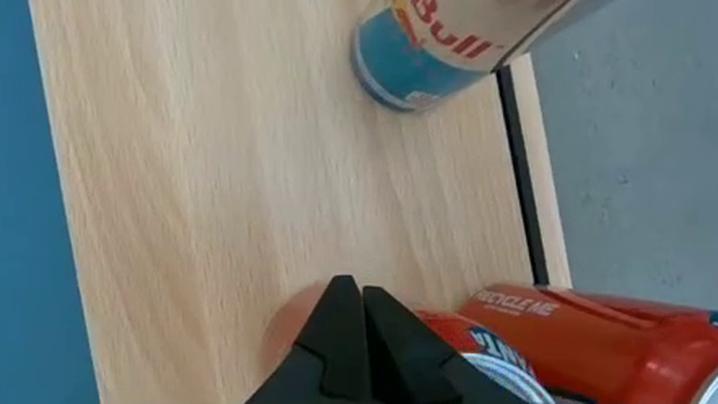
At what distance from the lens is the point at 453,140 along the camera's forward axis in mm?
239

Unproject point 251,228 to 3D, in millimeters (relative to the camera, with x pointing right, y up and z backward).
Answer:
(-45, -11, -214)

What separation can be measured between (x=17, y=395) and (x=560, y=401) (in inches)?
9.04

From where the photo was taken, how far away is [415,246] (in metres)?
0.230

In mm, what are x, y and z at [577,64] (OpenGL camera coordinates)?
(493, 313, -1254)

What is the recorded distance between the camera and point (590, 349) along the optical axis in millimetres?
153

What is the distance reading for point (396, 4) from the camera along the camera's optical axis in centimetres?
17.4

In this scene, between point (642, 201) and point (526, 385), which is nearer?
point (526, 385)

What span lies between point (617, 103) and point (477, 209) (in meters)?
1.189

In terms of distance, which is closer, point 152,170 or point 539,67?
point 152,170

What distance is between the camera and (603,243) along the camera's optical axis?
123.2 cm

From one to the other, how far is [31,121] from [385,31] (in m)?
0.173

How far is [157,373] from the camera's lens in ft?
0.657

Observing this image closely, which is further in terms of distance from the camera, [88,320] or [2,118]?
[2,118]

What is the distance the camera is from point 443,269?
0.763 feet

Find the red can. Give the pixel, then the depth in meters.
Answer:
(601, 351), 0.150 meters

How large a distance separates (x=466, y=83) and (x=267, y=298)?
113mm

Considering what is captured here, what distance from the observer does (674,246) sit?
4.202 feet
